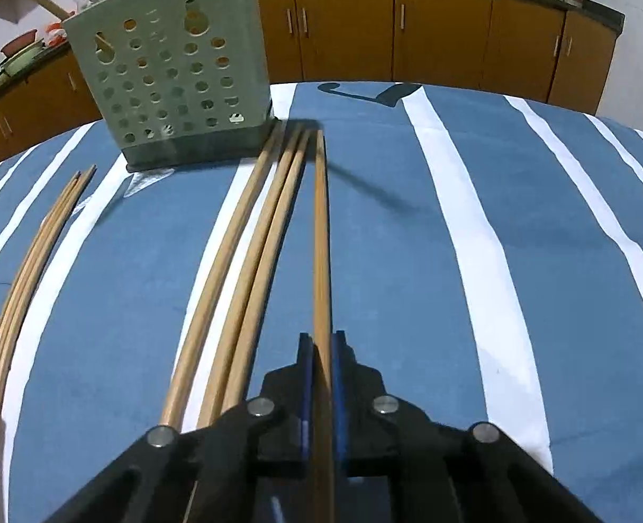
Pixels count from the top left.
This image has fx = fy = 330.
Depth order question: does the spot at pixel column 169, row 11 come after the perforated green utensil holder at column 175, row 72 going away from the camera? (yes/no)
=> no
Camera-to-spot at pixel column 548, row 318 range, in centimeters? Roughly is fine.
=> 13 cm
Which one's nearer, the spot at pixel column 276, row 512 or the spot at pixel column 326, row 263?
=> the spot at pixel column 276, row 512
